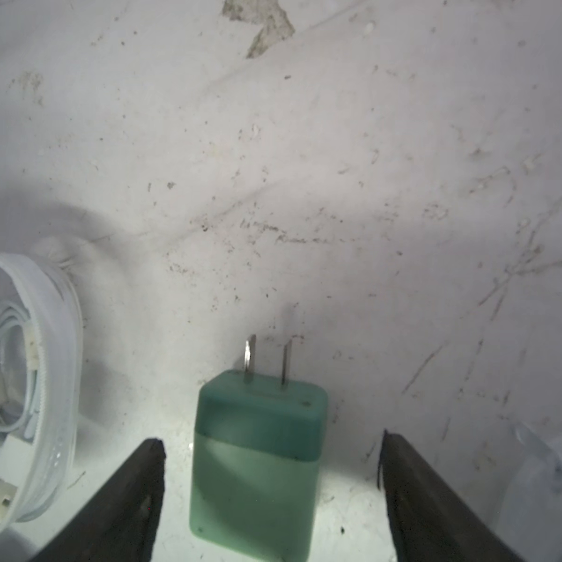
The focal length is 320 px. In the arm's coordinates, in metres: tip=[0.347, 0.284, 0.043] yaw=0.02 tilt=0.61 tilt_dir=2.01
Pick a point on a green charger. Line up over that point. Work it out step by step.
Green charger: at (258, 457)
Going straight down, the gripper lands at: (273, 451)
Offset right in the image ≈ -0.004 m
Offset up in the image ≈ -0.002 m
Image right, in the arm's axes = (cos(yaw), sin(yaw)) = (cos(0.02), sin(0.02)) = (1.000, 0.020)
Image up, in the arm's axes = (-sin(yaw), cos(yaw)) = (-0.020, 1.000)
Move = offset right × image right + offset up × image up = -0.004 × (1.000, 0.020) + (-0.002) × (-0.020, 1.000) = (-0.004, -0.002) m
Target = tip + move = (0.347, 0.284) + (-0.004, -0.002) = (0.343, 0.282) m
Distance to move = √((-0.004)² + (-0.002)²) = 0.004 m
Lined up to begin with (within 0.02 m)? 0.004 < 0.02, so yes
